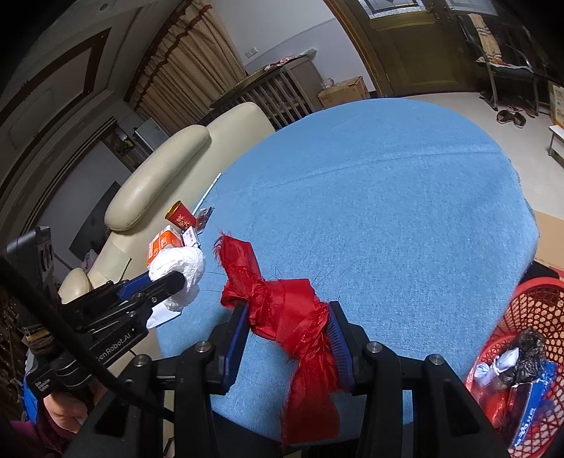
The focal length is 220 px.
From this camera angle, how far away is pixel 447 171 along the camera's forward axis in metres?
0.236

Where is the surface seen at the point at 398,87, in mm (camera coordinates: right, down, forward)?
(1281, -1821, 1698)

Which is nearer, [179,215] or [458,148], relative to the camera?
[458,148]

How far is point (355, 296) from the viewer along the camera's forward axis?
220 millimetres

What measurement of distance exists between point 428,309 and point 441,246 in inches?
2.91

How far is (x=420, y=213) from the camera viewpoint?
9.07 inches

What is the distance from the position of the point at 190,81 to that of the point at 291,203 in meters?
3.500

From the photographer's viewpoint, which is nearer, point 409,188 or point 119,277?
point 409,188

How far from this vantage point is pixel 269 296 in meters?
0.124

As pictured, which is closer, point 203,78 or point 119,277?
point 119,277

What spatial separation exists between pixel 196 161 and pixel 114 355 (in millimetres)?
784

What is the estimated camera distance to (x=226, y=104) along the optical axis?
6.602 ft

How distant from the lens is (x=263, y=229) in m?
0.388

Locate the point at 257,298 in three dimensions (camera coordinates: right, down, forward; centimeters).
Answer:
(-1.6, 2.9, 12.1)

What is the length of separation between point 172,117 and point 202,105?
83.7 cm

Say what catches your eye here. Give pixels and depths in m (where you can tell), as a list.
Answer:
- red mesh basket (535,309)
- frayed red ribbon (282,309): 0.121 m

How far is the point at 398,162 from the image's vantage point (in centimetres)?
30.2

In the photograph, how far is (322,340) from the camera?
111 mm
